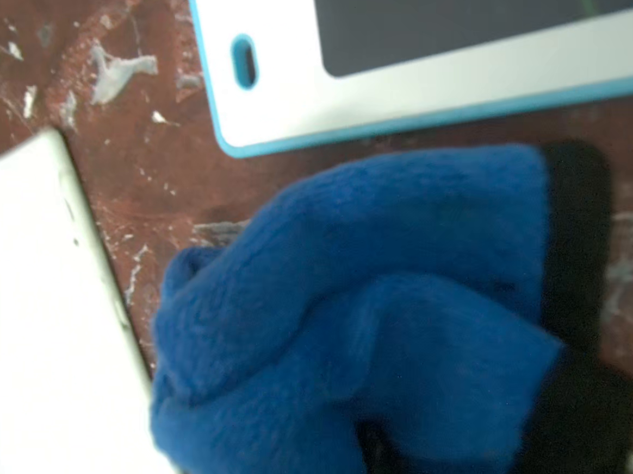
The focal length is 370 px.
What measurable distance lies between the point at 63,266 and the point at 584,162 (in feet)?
0.500

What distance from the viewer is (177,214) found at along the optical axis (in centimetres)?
10.5

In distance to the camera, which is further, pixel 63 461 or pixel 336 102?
pixel 63 461

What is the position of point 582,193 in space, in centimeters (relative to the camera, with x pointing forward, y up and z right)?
(6.6, 0.8, 4.9)

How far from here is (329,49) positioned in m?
0.072

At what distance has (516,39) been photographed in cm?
6.1

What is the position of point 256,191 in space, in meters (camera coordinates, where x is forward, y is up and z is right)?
(0.093, 0.011, -0.015)

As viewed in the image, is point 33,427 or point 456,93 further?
point 33,427

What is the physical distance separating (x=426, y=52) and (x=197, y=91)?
0.056 meters

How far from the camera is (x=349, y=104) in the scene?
0.242ft

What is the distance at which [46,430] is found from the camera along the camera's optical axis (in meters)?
0.164

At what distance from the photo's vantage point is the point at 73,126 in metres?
0.111

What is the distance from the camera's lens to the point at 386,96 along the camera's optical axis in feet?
0.232

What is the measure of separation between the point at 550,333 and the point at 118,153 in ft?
0.386

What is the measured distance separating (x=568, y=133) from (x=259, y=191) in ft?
0.218

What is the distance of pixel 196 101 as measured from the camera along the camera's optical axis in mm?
93

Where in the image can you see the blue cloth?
(347, 304)

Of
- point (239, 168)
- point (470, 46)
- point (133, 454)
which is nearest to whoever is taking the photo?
point (470, 46)
